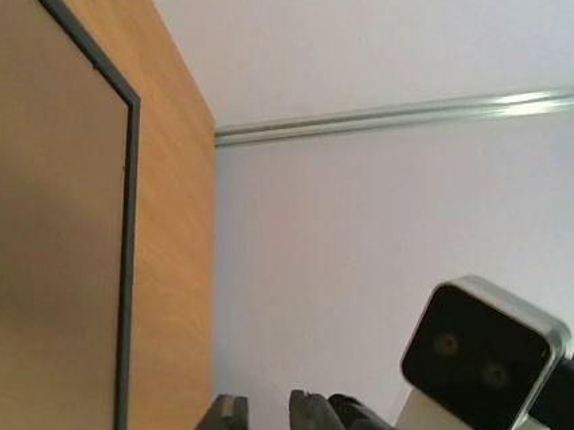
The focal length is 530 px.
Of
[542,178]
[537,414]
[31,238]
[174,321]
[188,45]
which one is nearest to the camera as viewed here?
[537,414]

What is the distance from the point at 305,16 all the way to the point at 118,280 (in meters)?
0.44

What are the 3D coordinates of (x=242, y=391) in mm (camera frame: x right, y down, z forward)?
(-66, 263, 770)

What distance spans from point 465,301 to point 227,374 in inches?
26.02

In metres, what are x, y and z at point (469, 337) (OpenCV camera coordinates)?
(0.060, 0.040, 0.173)

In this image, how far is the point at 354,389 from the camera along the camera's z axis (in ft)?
2.47

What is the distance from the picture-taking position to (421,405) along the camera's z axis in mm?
183

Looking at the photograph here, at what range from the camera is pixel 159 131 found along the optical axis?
0.64 m

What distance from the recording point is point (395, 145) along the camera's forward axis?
0.89 m

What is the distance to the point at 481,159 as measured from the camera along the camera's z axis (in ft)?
2.81

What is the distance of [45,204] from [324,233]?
55.0cm

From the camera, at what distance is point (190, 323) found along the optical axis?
2.238ft

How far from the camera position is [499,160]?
2.796 feet

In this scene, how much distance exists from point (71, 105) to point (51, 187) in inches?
3.00

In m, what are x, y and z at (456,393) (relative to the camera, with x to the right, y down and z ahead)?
(0.056, 0.059, 0.174)

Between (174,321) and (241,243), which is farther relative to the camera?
(241,243)

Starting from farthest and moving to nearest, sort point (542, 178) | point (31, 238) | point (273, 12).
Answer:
point (542, 178)
point (273, 12)
point (31, 238)

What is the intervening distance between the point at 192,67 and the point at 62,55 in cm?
40.5

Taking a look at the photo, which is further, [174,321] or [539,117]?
[539,117]

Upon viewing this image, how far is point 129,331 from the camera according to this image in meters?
0.45

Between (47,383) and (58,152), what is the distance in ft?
0.53

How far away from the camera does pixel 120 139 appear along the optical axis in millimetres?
480
